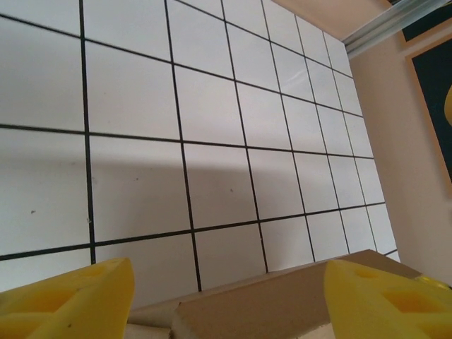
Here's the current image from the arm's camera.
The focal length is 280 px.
Prompt: How far up or down in the gripper frame must the TCP shift to be aligned with the brown cardboard at (x=283, y=306)?
A. 5 cm up B. 5 cm down
Response: B. 5 cm down

Prompt: Which way is the brown cardboard at (x=283, y=306) from the fingertips, left or right, and how far?
A. 3 cm right B. 3 cm left
Response: A. 3 cm right

Prompt: How much further along its pointing direction must the tool tip go to reach the level of the brown cardboard at (x=283, y=306)?
A. 3 cm B. 12 cm C. 6 cm D. 24 cm
Response: A. 3 cm

